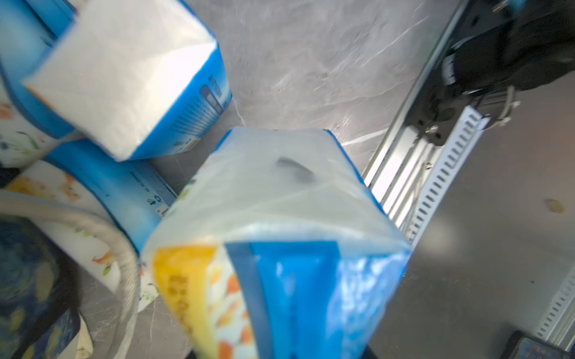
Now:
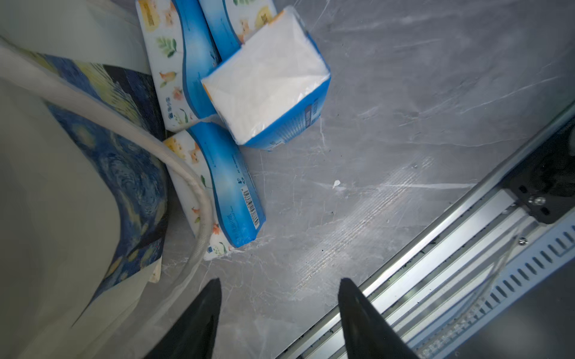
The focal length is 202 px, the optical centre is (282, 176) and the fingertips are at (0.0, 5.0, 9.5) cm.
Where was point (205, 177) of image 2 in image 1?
[99, 212]
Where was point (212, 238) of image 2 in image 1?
[141, 280]
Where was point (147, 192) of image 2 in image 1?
[4, 266]
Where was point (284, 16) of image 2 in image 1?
out of view
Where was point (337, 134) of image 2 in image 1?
[257, 113]
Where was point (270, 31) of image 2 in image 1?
out of view
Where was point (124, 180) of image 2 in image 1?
out of view
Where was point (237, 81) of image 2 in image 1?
[86, 73]
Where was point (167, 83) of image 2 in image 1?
out of view
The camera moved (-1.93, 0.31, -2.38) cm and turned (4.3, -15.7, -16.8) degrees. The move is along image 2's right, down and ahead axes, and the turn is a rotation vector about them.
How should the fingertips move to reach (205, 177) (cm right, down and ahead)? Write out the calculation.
Match in image 1: (99, 212)
Lens distortion: small
Without the rotation = (99, 212) rotated by (-4.3, 15.7, 16.8) degrees = (176, 182)
Shift in x = 176 - 205 = -29 px
Pixels from centre = 176 - 282 = -106 px
Depth = (focal length * move right - pixels from centre * move ahead) / shift = (202 * (-1.93) - (-106) * (-2.38)) / (-29) = (-389.86 - 252.28) / (-29) = -642.14 / (-29) = 22.1 cm
Right of the camera = (x - centre x) * depth / focal length = (205 - 282) * 22.1 / 202 = -8.4 cm
Down from the camera = (y - centre y) * depth / focal length = (177 - 176) * 22.1 / 202 = 0.1 cm
Offset = (right, down, depth) - fingertips = (-8.4, 0.1, 22.1) - (0.0, 5.0, 9.5) = (-8.4, -4.9, 12.6) cm
Would the fingertips close on that exact spot? no
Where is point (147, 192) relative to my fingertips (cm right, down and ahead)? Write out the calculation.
Match in image 1: (4, 266)
Lens distortion: small
Without the rotation = (4, 266) rotated by (-4.3, 15.7, 16.8) degrees = (108, 200)
Shift in x = 108 - 147 = -39 px
Pixels from centre = 108 - 282 = -174 px
Depth = (focal length * move right - pixels from centre * move ahead) / shift = (202 * (-1.93) - (-174) * (-2.38)) / (-39) = (-389.86 - 414.12) / (-39) = -803.98 / (-39) = 20.6 cm
Right of the camera = (x - centre x) * depth / focal length = (147 - 282) * 20.6 / 202 = -13.8 cm
Down from the camera = (y - centre y) * depth / focal length = (192 - 176) * 20.6 / 202 = 1.6 cm
Offset = (right, down, depth) - fingertips = (-13.8, 1.6, 20.6) - (0.0, 5.0, 9.5) = (-13.8, -3.4, 11.1) cm
Would the fingertips close on that exact spot? no
